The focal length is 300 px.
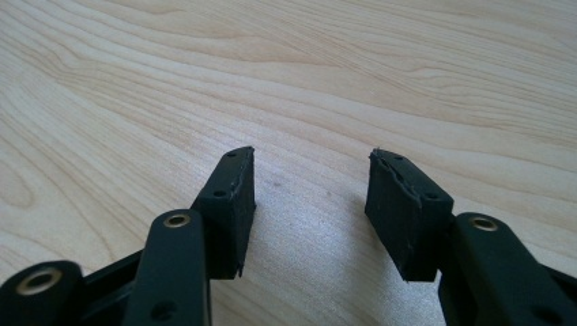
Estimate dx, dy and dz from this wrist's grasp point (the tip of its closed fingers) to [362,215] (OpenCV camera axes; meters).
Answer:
(0.018, 0.011, -0.005)

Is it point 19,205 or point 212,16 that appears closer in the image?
point 19,205

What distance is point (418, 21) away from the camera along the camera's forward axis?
0.182 m

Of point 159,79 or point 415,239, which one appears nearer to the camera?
point 415,239

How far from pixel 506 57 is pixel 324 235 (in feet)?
0.493

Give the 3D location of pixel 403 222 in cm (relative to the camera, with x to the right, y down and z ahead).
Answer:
(2.9, 1.5, 7.4)

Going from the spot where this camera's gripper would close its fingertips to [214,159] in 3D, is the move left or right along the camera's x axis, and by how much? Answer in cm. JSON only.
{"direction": "left", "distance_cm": 3.9}

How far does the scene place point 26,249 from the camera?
0.322 feet

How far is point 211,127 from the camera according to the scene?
0.130 m

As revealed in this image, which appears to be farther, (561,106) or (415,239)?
(561,106)

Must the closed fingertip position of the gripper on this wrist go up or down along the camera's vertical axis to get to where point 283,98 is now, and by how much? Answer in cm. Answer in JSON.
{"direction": "up", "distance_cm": 3.9}

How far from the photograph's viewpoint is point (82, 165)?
11.7 cm

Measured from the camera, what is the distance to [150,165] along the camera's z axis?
4.65 inches

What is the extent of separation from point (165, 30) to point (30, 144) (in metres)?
0.092

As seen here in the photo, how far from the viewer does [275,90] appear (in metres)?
0.144

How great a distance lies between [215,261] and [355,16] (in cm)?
17.0

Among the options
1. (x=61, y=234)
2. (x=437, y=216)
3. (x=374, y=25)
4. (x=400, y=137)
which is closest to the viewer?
(x=437, y=216)

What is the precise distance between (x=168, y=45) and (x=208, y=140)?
2.93 inches

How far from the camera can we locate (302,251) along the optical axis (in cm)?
10.0

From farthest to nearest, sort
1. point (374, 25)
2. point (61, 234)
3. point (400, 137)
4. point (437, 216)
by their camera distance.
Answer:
point (374, 25), point (400, 137), point (61, 234), point (437, 216)

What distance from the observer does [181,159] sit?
12.0cm

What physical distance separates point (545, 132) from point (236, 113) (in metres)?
0.140

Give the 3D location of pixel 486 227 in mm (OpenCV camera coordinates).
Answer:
(45, 14, 66)

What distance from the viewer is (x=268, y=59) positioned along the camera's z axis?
15.8cm

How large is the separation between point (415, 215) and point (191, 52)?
0.143 m

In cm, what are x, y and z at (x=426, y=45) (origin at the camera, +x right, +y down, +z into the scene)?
(8.0, -6.8, 16.8)

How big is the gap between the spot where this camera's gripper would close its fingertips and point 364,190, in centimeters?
2.1
